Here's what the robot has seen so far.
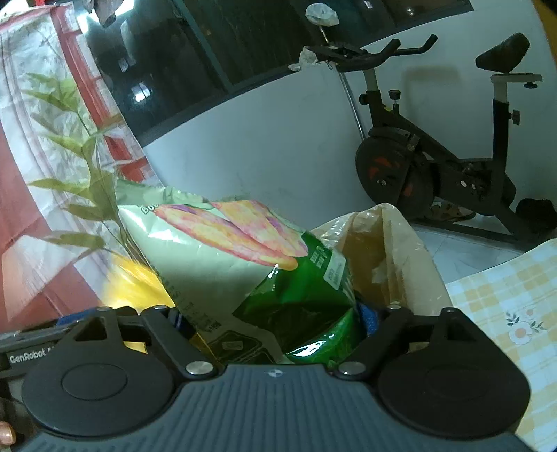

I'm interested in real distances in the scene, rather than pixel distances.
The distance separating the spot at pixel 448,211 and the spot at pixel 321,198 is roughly 68.0 cm.
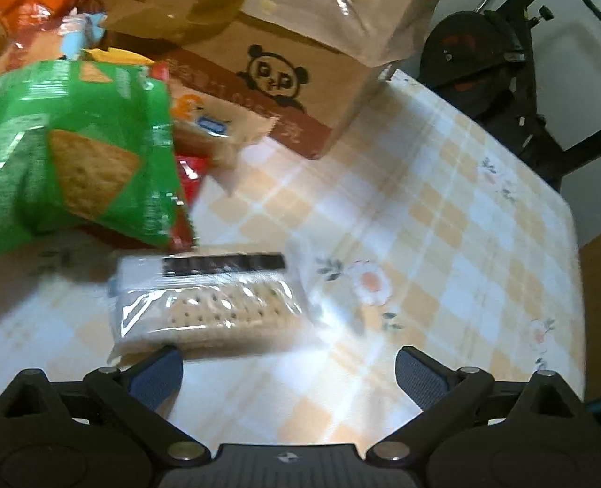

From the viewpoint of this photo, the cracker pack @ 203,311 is 14.1 cm away.
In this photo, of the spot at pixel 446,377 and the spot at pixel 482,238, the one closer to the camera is the spot at pixel 446,377.
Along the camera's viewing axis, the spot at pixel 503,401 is 7.6 cm out.
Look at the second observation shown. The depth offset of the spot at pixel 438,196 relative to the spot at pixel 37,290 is 13.8 cm.
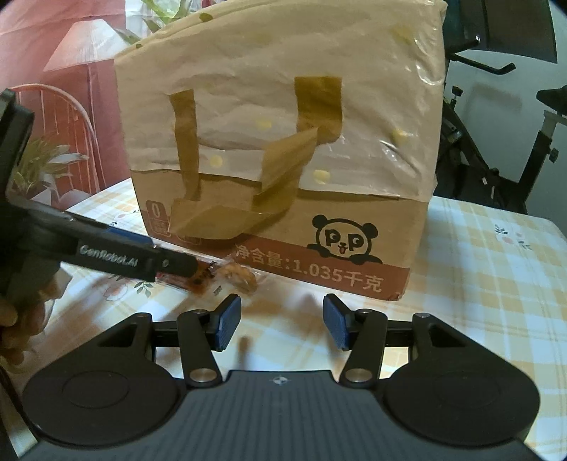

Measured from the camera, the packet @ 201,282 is 22.3 cm away.
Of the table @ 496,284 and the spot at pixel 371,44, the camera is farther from the table @ 496,284.
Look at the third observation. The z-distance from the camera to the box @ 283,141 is 13.6 cm.
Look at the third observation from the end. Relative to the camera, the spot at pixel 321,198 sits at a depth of 133.7 cm.
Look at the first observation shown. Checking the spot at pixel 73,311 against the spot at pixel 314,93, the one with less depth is the spot at pixel 73,311.
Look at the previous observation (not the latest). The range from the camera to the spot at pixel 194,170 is 19.6 cm.
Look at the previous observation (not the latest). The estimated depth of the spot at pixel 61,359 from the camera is 12.7 cm.
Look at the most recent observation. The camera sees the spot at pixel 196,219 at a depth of 17.5 cm.
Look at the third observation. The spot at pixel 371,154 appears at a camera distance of 14.3 cm.
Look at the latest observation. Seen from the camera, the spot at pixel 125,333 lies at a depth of 7.3 cm.
